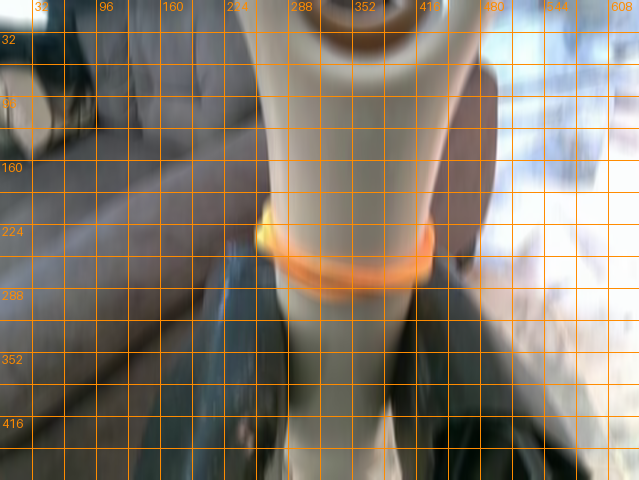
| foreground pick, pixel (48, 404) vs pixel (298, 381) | pixel (298, 381) |
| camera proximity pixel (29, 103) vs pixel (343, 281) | pixel (343, 281) |
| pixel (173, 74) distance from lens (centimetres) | 94.7 |
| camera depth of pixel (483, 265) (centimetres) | 110.9 |
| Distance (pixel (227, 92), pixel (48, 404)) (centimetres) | 53.7 |
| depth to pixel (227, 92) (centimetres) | 80.5 |
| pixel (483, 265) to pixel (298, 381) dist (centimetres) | 109.5 |
